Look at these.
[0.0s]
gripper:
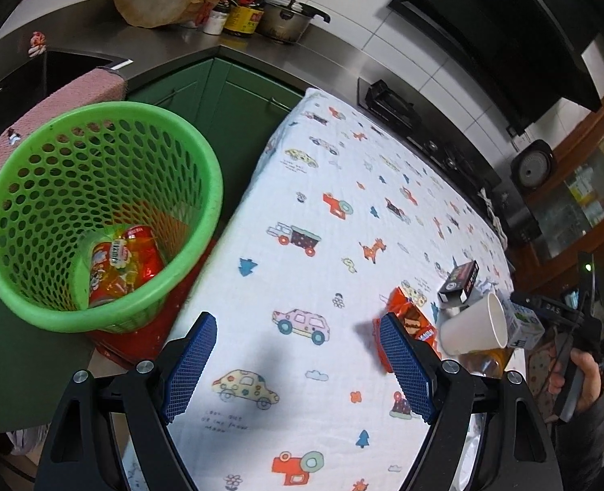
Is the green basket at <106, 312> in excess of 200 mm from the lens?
Nope

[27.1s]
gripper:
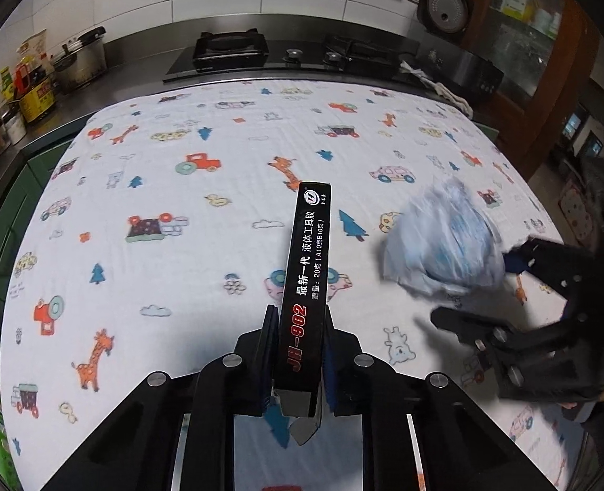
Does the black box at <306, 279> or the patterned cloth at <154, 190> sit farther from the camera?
The patterned cloth

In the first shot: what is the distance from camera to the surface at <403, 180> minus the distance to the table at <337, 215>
161 mm

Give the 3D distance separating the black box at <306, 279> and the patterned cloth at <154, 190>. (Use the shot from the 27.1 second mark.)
175 mm

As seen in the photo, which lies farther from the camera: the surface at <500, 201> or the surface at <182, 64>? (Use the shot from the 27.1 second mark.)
The surface at <182, 64>

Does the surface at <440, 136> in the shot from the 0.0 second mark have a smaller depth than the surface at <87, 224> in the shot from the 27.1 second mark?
Nope

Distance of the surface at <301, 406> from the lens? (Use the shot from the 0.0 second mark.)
167 mm

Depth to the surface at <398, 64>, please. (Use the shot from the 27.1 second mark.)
644 mm

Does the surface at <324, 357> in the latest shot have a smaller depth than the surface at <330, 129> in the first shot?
Yep

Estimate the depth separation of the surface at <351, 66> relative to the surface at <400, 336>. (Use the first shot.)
795 mm

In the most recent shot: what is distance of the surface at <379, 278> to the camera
173 mm

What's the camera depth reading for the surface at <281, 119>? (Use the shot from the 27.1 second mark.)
282 mm

